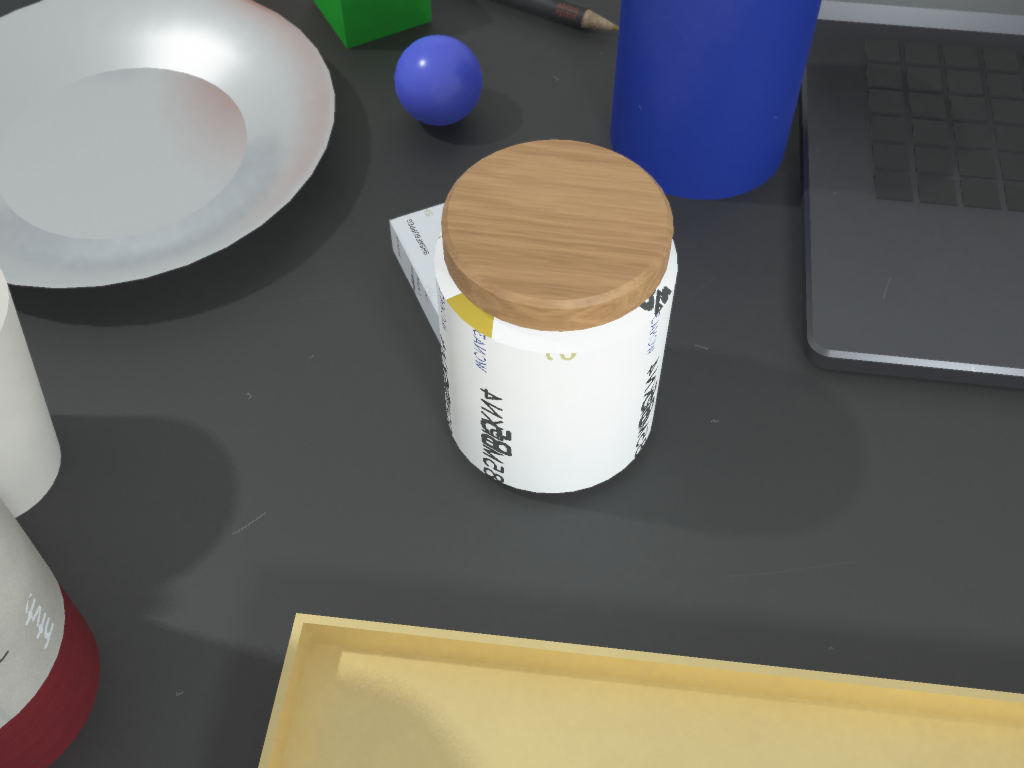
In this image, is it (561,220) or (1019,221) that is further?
(1019,221)

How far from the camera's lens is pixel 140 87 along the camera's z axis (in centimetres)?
58.2

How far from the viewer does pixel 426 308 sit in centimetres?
49.5

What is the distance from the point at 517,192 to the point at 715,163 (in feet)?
0.542

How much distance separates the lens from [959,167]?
0.535 meters

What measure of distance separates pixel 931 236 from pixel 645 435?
0.166 metres

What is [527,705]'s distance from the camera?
39.9cm

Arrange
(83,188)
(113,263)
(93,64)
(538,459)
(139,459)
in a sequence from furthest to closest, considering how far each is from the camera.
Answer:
(93,64)
(83,188)
(113,263)
(139,459)
(538,459)

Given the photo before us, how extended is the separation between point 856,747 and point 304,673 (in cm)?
18.6

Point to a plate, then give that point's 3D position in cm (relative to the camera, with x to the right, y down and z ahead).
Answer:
[149, 133], at (-17.2, -11.9, 56.3)

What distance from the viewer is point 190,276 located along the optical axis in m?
0.515

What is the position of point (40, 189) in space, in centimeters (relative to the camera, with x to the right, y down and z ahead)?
(-21.5, -8.9, 54.1)

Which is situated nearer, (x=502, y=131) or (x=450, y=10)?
(x=502, y=131)

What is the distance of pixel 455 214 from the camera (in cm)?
38.2

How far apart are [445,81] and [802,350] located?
201 mm

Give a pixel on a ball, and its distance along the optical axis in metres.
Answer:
(438, 80), 0.539 metres

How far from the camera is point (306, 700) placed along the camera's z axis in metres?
0.400

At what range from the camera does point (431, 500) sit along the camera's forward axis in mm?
449

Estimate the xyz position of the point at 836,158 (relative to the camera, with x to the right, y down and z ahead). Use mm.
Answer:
(148, -103, 540)
